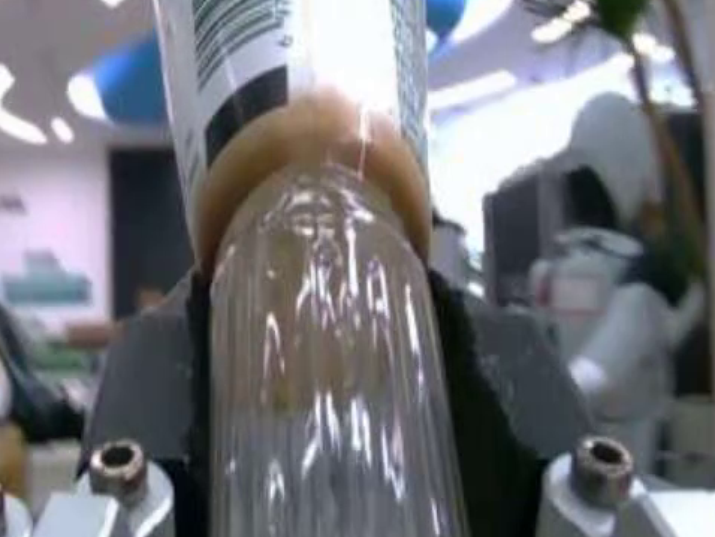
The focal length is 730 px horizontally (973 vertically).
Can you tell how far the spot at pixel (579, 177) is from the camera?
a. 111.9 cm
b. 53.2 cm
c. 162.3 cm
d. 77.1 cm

c

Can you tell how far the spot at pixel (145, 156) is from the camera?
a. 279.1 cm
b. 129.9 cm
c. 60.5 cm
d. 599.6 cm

d

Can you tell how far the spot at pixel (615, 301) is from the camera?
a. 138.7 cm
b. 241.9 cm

a

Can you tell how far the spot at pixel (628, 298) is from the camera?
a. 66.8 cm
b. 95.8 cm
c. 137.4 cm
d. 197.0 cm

c

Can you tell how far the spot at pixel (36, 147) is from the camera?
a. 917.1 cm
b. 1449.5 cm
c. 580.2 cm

c

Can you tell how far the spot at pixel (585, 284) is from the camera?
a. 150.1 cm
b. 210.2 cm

a

